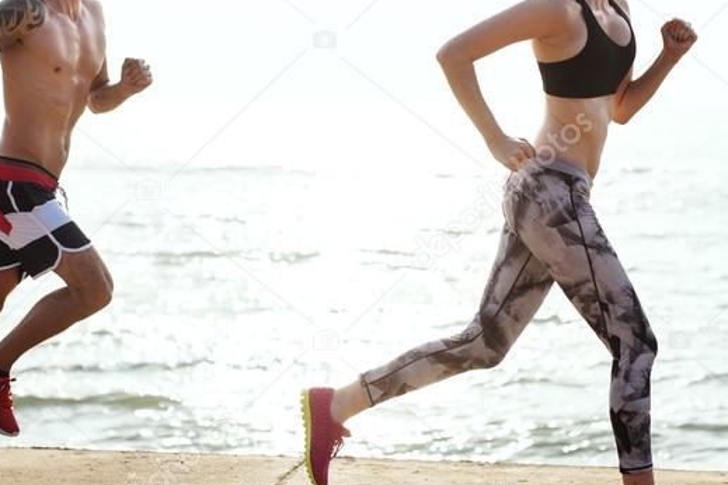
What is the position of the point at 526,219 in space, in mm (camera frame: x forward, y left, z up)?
(4181, -468, 67)

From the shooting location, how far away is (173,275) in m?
21.0

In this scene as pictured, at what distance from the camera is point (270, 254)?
24.7 m

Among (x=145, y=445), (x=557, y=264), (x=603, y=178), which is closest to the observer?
(x=557, y=264)

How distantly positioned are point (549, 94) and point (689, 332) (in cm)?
1193

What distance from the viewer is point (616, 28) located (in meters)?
4.28

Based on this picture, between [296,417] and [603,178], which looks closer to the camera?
[296,417]

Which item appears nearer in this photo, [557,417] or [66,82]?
[66,82]

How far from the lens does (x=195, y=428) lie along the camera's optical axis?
10.5 m

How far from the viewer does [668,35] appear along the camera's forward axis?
14.8 feet

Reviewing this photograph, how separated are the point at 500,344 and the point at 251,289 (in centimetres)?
1542

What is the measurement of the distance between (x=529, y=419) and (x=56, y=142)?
6195mm

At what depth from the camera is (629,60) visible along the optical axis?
4296 millimetres

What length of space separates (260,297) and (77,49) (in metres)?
13.8

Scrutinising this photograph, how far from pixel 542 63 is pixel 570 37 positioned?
13cm

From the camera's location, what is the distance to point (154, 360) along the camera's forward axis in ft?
43.9

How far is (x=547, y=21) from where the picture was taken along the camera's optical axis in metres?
4.08

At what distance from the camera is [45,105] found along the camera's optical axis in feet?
16.5

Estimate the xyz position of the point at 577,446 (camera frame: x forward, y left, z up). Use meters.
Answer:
(9.79, -1.44, -1.38)

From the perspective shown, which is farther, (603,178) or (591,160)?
(603,178)

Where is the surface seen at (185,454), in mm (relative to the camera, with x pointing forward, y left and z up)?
(5596, 679, -812)

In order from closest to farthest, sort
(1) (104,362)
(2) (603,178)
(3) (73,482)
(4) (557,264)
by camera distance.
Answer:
(4) (557,264) < (3) (73,482) < (1) (104,362) < (2) (603,178)

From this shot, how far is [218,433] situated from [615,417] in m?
6.49
